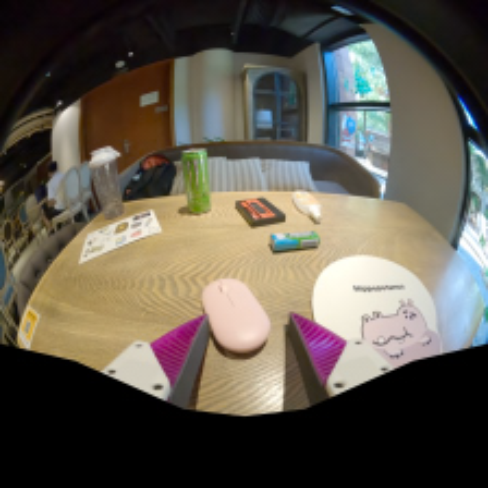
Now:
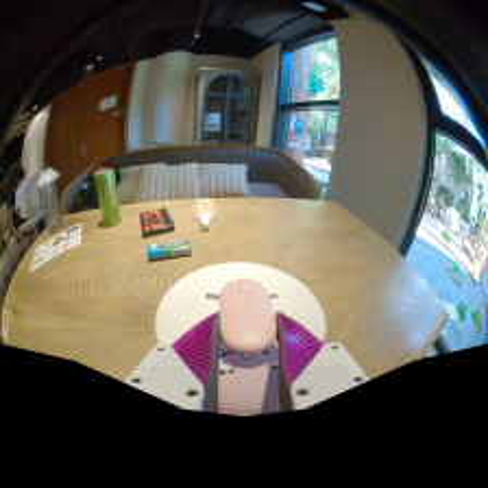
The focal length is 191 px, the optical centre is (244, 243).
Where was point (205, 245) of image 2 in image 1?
[325, 237]
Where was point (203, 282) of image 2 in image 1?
[344, 274]
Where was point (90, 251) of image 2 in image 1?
[181, 240]
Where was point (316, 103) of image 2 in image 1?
[366, 103]
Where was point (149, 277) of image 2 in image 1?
[282, 270]
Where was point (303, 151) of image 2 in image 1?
[356, 151]
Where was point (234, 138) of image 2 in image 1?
[285, 136]
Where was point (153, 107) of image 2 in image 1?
[200, 103]
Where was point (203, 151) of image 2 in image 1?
[263, 147]
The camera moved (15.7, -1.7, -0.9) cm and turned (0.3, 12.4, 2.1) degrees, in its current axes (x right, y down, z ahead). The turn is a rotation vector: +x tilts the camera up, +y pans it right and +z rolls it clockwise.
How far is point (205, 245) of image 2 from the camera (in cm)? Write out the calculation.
Same point in image 1: (325, 237)
Lens distortion: too large to triangulate
Estimated depth ≈ 38.3 cm
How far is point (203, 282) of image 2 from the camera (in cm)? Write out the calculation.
Same point in image 1: (344, 274)
Lens distortion: too large to triangulate
Estimated depth ≈ 29.1 cm
